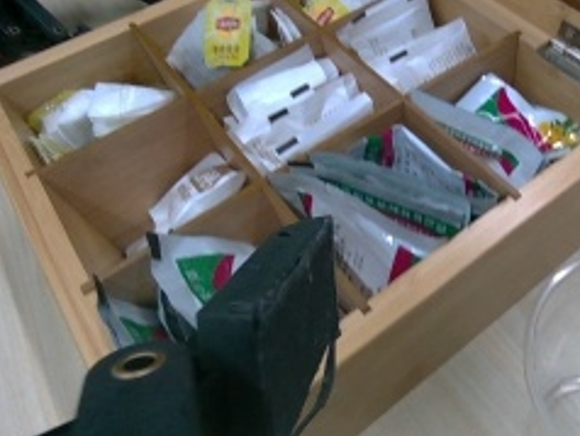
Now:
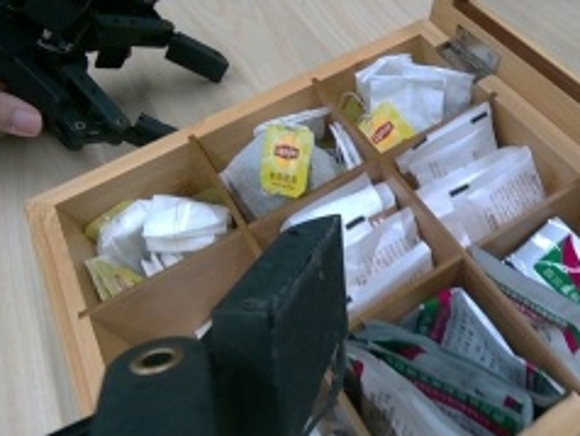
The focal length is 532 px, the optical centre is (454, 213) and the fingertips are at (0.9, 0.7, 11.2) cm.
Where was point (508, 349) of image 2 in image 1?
[446, 167]
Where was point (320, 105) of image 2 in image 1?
out of view
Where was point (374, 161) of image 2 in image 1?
[315, 35]
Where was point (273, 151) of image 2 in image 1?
[215, 25]
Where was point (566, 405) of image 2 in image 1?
[501, 207]
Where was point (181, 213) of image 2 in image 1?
[126, 95]
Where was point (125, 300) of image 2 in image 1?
[73, 162]
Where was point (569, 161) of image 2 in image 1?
[499, 23]
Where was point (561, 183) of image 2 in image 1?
[493, 43]
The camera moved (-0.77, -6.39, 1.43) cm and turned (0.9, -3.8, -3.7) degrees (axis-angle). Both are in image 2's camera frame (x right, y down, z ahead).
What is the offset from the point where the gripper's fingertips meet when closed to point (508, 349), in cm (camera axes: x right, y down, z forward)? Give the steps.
Match in image 1: (446, 167)
Lens distortion: small
Without the rotation = (446, 167) rotated by (-0.9, 3.8, 3.7) degrees = (484, 176)
Shift in y = 176 − 349 = -173 px
Pixels from centre = 176 − 213 = -37 px
Depth = (focal length × move down − pixels from centre × move ahead) / shift = (532 × (-6.39) − (-37) × 1.43) / (-173) = (-3399.48 − (-52.91)) / (-173) = -3346.57 / (-173) = 19.3 cm
Right of the camera = (x − centre x) × depth / focal length = (508 − 454) × 19.3 / 532 = 2.0 cm
Down from the camera = (y − centre y) × depth / focal length = (349 − 213) × 19.3 / 532 = 4.9 cm
Offset = (right, down, depth) − fingertips = (2.0, 4.9, 19.3) − (0.9, 0.7, 11.2) = (1.1, 4.2, 8.1) cm
If I closed now, would that point be between the fingertips? no
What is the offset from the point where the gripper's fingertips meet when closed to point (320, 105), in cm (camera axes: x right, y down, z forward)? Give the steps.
Match in image 1: out of view, so can't triangulate
Depth by eye ≈ 29.5 cm
Right of the camera = (x − centre x) × depth / focal length = (320 − 454) × 29.5 / 532 = -7.4 cm
Down from the camera = (y − centre y) × depth / focal length = (105 − 213) × 29.5 / 532 = -6.0 cm
Offset = (right, down, depth) − fingertips = (-7.4, -6.0, 29.5) − (0.9, 0.7, 11.2) = (-8.3, -6.7, 18.3) cm
If I closed now, would that point be between the fingertips? no
